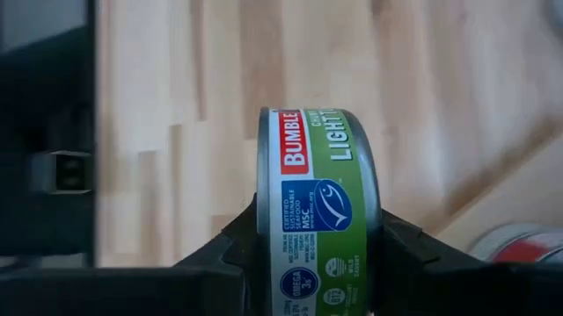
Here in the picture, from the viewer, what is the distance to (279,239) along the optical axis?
77 millimetres

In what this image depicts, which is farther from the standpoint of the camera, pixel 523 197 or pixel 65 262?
pixel 65 262

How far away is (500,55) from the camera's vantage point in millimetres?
246

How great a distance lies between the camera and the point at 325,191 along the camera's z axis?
0.261 ft

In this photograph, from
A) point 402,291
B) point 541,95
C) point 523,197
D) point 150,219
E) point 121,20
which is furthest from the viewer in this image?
point 121,20

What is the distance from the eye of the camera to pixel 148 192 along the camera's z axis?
0.31 meters

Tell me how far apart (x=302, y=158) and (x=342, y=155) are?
1.2 centimetres

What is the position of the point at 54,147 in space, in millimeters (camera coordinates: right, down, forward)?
(-246, -14, 301)

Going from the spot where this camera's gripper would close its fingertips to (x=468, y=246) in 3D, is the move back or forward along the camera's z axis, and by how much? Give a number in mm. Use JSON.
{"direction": "forward", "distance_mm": 86}

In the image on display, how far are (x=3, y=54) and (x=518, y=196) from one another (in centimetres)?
60.4

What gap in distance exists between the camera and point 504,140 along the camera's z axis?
0.24 meters

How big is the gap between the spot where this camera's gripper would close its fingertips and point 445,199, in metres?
0.19

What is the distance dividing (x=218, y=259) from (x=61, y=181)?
1.032 feet

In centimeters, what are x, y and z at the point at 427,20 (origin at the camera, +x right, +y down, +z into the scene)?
(13.1, -13.0, 26.3)

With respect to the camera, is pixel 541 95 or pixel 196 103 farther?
pixel 196 103

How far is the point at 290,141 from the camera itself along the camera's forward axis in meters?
0.09

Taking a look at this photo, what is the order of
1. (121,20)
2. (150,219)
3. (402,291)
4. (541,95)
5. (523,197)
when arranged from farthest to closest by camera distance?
(121,20)
(150,219)
(541,95)
(523,197)
(402,291)

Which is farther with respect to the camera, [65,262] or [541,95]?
[65,262]

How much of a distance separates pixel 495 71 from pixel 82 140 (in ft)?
1.40

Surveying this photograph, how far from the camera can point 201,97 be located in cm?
31.1

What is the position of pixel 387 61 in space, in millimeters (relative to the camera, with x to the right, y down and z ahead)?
(96, -93, 268)

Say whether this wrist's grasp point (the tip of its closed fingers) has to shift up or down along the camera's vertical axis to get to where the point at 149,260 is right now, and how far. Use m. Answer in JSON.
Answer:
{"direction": "down", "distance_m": 0.089}

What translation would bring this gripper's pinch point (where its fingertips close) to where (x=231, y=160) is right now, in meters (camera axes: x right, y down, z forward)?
(-0.066, -0.018, 0.186)

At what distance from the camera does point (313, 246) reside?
0.250 ft

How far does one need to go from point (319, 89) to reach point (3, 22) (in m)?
0.45

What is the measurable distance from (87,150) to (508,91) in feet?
1.40

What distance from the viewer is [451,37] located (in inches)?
10.10
